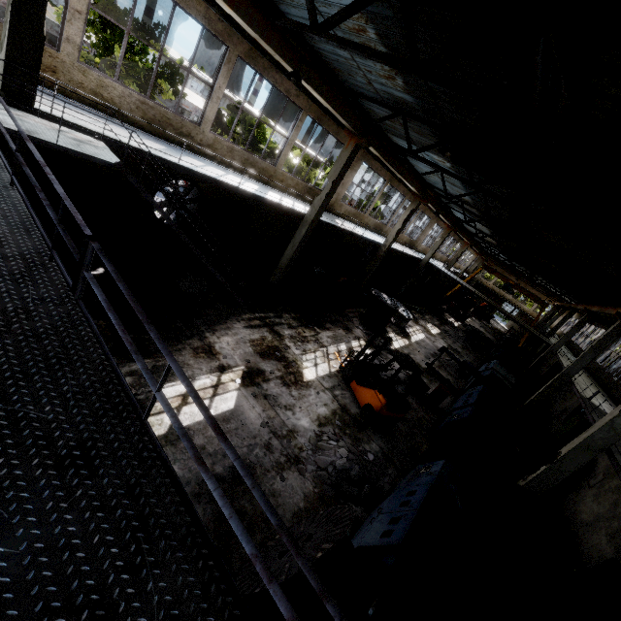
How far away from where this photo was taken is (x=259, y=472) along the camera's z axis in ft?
23.0

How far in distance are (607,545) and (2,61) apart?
63.6 ft

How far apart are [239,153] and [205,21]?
414cm

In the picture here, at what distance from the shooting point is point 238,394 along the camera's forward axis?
28.2 ft

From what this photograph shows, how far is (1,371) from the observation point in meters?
1.94

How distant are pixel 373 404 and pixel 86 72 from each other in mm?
12733

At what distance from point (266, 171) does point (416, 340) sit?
48.2 feet

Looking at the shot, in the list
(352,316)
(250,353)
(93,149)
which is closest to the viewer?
(93,149)

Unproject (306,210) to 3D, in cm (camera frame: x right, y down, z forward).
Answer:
(-20, -455, 1405)

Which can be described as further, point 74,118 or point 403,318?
point 403,318

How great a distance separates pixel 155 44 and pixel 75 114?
19280 millimetres

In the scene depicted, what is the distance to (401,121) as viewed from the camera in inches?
568

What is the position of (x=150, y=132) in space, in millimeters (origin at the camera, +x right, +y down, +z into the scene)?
(-5261, -5869, 10234)

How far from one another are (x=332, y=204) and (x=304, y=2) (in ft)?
34.4

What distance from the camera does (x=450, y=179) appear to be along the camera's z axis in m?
19.9

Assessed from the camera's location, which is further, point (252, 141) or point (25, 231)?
point (252, 141)

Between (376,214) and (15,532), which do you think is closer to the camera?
(15,532)

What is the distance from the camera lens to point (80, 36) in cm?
785

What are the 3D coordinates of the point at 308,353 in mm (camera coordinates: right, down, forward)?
(-97, 1722, 12383)

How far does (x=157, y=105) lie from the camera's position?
32.4 feet

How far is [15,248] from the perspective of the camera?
285 cm

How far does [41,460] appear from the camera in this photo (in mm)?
1680

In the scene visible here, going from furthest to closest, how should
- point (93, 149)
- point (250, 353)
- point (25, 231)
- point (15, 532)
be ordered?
point (250, 353)
point (93, 149)
point (25, 231)
point (15, 532)
